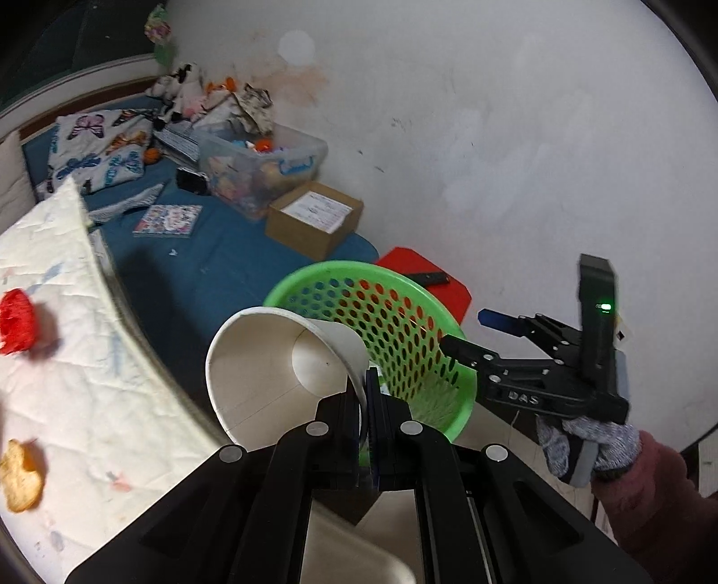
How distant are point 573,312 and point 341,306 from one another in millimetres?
747

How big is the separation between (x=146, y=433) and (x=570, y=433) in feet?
1.090

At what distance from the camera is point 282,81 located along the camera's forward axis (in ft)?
2.514

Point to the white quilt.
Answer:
(80, 359)

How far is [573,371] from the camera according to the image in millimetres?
151

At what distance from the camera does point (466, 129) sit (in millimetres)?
597

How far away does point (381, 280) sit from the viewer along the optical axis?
0.399 metres

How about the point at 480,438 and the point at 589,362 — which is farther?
the point at 480,438

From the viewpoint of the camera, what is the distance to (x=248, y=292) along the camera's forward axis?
25.14 inches

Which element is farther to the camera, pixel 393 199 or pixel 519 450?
pixel 519 450

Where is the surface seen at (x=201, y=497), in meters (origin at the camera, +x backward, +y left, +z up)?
(-0.049, 0.040, -0.049)

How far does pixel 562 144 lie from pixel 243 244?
929mm

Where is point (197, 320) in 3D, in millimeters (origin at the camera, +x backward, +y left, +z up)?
(-543, 359, -34)

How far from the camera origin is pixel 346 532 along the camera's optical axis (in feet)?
0.474

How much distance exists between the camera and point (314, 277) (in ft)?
1.164

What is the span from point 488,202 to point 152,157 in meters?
1.453

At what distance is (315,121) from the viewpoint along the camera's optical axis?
0.809m

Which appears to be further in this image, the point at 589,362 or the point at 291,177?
the point at 291,177
